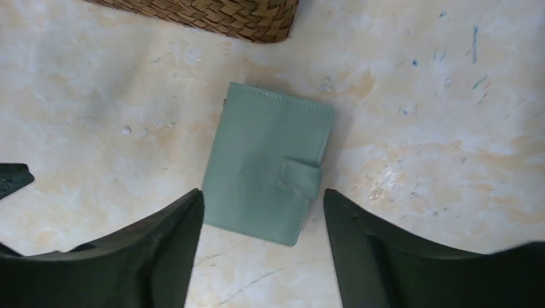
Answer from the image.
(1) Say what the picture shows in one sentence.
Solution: A flat grey-green item that looks like a wallet or card holder lies on a pale mottled surface, with dark gripper fingers reaching in from the bottom.
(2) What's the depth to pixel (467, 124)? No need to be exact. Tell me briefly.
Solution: Somewhere near 19 cm.
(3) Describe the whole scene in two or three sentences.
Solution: A pale, stone-like surface with tan and bluish marks fills the view, and a flat grey-green item with a small tab lies near the middle. Part of a brown woven item shows at the top edge. Two dark gripper fingers come in from the bottom, and a small dark object pokes in at the left edge.
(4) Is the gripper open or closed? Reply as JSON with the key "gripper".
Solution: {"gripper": "open"}
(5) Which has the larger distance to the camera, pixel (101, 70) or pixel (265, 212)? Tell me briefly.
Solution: Pixel (101, 70) is the more distant one.
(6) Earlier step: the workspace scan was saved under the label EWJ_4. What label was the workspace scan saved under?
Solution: The workspace scan was saved under the label EWJ_4.
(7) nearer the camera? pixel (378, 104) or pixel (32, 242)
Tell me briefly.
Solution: I'd say pixel (378, 104).
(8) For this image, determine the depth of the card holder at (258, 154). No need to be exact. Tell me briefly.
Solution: 19 cm.
